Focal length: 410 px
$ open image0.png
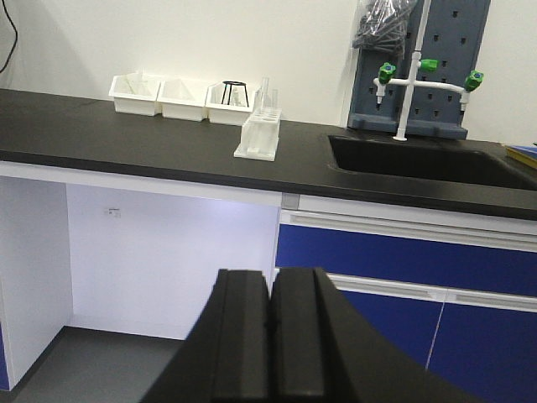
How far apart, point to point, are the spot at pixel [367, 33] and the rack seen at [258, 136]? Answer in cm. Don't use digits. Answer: sixty-three centimetres
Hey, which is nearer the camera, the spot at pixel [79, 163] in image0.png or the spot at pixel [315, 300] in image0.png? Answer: the spot at pixel [315, 300] in image0.png
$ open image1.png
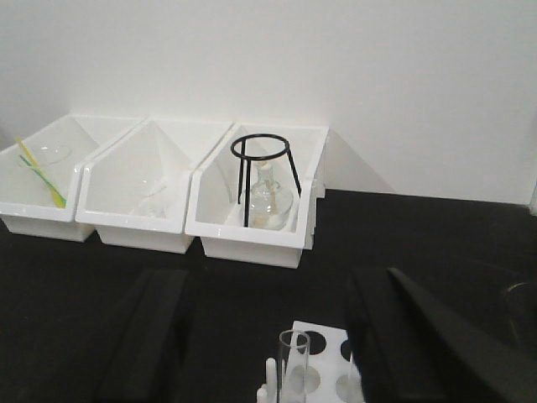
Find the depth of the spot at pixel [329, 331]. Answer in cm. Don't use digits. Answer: thirty-three centimetres
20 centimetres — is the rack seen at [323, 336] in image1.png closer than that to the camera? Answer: no
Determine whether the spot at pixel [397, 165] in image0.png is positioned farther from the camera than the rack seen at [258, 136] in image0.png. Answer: yes
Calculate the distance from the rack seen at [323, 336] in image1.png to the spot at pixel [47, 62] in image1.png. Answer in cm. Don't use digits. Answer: sixty-six centimetres
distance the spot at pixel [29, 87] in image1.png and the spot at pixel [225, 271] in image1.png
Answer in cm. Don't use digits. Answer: fifty-two centimetres
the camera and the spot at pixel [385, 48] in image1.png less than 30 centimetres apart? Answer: no
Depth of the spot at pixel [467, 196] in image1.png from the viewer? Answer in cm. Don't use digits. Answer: sixty-six centimetres
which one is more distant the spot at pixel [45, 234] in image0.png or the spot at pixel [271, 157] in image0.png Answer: the spot at pixel [45, 234] in image0.png
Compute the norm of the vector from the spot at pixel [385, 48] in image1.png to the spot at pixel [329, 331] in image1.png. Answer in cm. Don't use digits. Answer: forty-two centimetres
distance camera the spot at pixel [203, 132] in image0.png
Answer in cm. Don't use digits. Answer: one hundred twenty-one centimetres
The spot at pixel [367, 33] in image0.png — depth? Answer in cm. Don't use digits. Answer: one hundred thirty-six centimetres
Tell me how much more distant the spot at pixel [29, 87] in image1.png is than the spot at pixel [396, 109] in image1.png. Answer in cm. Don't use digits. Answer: thirteen centimetres
